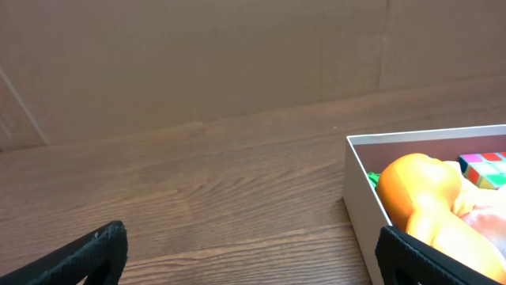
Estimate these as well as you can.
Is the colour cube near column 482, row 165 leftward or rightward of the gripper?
Right
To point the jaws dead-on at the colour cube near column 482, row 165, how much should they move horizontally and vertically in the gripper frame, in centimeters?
24.8 cm to the right, 7.1 cm down
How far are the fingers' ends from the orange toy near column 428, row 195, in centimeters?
19.3 cm
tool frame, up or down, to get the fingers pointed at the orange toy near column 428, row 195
Down
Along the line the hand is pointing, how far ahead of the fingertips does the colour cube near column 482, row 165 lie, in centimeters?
16.6 cm
